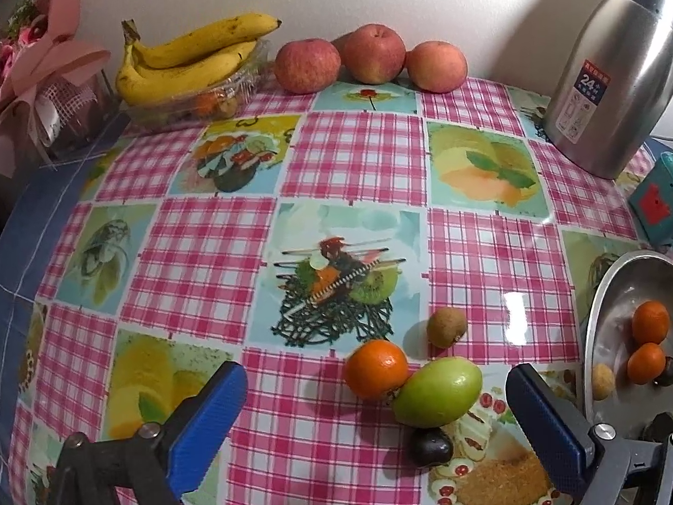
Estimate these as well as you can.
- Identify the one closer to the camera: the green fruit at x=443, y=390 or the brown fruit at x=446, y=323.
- the green fruit
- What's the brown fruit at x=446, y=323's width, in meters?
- 0.025 meters
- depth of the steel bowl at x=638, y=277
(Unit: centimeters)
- 21.0 centimeters
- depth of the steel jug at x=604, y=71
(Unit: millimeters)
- 196 millimeters
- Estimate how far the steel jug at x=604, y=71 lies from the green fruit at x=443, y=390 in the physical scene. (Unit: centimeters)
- 32.5 centimeters
